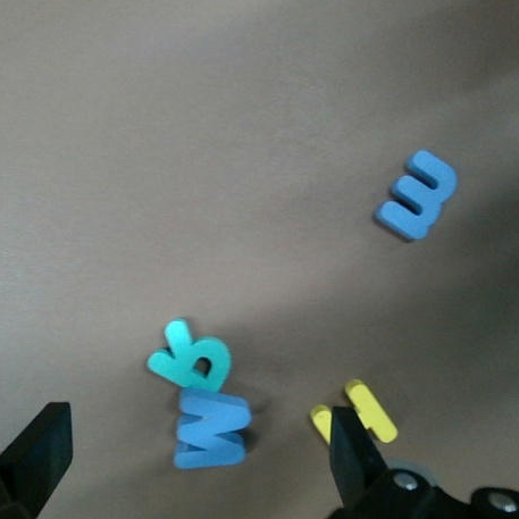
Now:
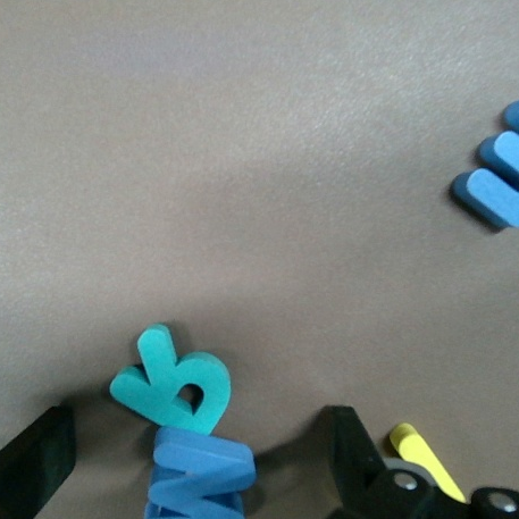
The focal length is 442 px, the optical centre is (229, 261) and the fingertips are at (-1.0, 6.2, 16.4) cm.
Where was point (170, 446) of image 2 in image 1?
[191, 398]
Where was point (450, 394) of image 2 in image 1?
[384, 358]
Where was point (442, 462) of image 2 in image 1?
[383, 408]
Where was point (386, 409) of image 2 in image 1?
[341, 370]
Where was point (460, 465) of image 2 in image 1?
[397, 409]
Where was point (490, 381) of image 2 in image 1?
[412, 347]
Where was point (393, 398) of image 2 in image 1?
[345, 362]
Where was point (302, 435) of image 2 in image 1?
[284, 389]
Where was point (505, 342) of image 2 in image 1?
[420, 318]
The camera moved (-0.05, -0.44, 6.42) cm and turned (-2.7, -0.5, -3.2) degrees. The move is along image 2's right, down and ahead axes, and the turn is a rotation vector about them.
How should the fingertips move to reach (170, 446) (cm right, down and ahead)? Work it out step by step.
Match in image 1: (191, 398)
Lens distortion: small
Corrected for the turn = (191, 398) rotated by (2.7, 0.5, 3.2) degrees = (188, 373)
Disparity in y = 373 − 446 = -73 px
Pixels from centre = 373 − 261 = 112 px
Depth = (focal length × move down − pixels from centre × move ahead) / disparity = (442 × (-0.44) − 112 × 6.42) / (-73) = (-194.48 − 719.04) / (-73) = -913.52 / (-73) = 12.5 cm
Right of the camera = (x − centre x) × depth / focal length = (170 − 229) × 12.5 / 442 = -1.7 cm
Down from the camera = (y − centre y) × depth / focal length = (446 − 261) × 12.5 / 442 = 5.2 cm
Offset = (right, down, depth) − fingertips = (-1.7, 5.2, 12.5) − (-1.0, 6.2, 16.4) = (-0.7, -1.0, -3.9) cm
Between the fingers? maybe
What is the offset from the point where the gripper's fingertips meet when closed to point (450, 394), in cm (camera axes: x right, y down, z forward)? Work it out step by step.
Match in image 1: (384, 358)
Lens distortion: small
Corrected for the turn = (384, 358) rotated by (2.7, 0.5, 3.2) degrees = (382, 345)
Disparity in x = 382 − 450 = -68 px
Pixels from centre = 382 − 229 = 153 px
Depth = (focal length × move right − pixels from centre × move ahead) / disparity = (442 × (-0.05) − 153 × 6.42) / (-68) = (-22.1 − 982.26) / (-68) = -1004.36 / (-68) = 14.8 cm
Right of the camera = (x − centre x) × depth / focal length = (450 − 229) × 14.8 / 442 = 7.4 cm
Down from the camera = (y − centre y) × depth / focal length = (394 − 261) × 14.8 / 442 = 4.5 cm
Offset = (right, down, depth) − fingertips = (7.4, 4.5, 14.8) − (-1.0, 6.2, 16.4) = (8.4, -1.7, -1.6) cm
Between the fingers? no
